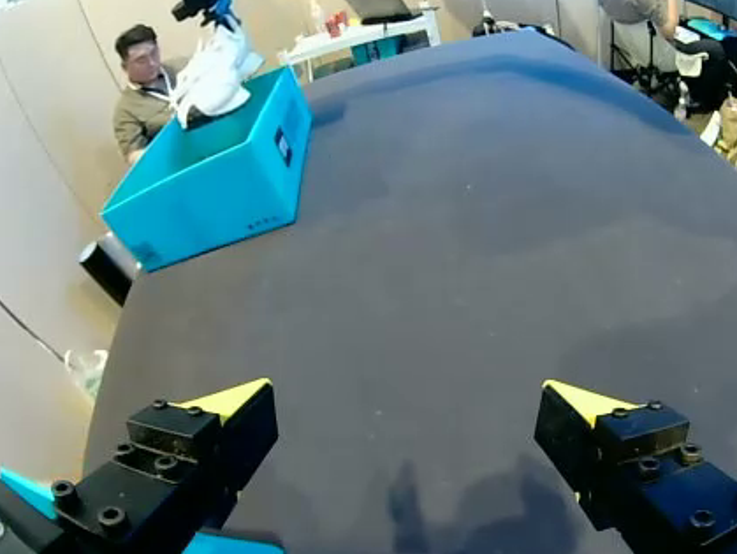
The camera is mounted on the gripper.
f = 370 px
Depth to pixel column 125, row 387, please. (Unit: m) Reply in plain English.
0.416 meters, roughly.

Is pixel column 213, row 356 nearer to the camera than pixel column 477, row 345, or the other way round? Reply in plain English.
That would be pixel column 477, row 345.

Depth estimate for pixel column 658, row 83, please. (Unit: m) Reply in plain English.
That's 1.462 meters.

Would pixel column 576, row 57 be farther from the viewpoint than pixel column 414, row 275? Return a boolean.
True

